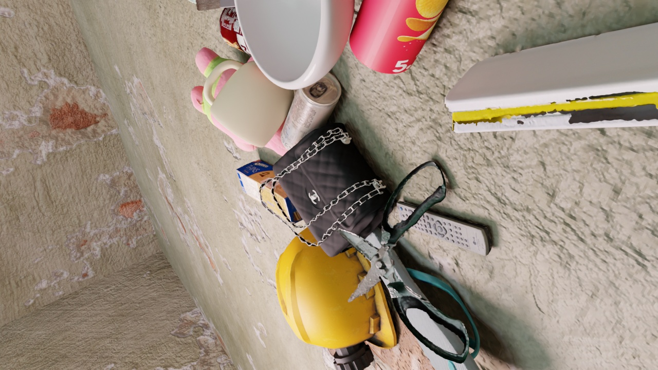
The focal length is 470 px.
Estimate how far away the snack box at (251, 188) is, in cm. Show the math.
Opposite edges: (258, 160), (293, 222)
Real size ≈ 13.0 cm
Size in pixels = sqrt((293 - 258)^2 + (222 - 160)^2) = 71 px
Distance from the camera = focal length * real size / size in pixels = 470 * 13.0 / 71 = 86.1 cm
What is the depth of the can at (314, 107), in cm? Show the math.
Opposite edges: (281, 131), (340, 86)
Real size ≈ 10.2 cm
Size in pixels = sqrt((340 - 281)^2 + (131 - 86)^2) = 74 px
Distance from the camera = focal length * real size / size in pixels = 470 * 10.2 / 74 = 64.8 cm
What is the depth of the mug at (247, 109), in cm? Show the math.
Opposite edges: (210, 73), (280, 127)
Real size ≈ 12.4 cm
Size in pixels = sqrt((280 - 210)^2 + (127 - 73)^2) = 88 px
Distance from the camera = focal length * real size / size in pixels = 470 * 12.4 / 88 = 66.2 cm
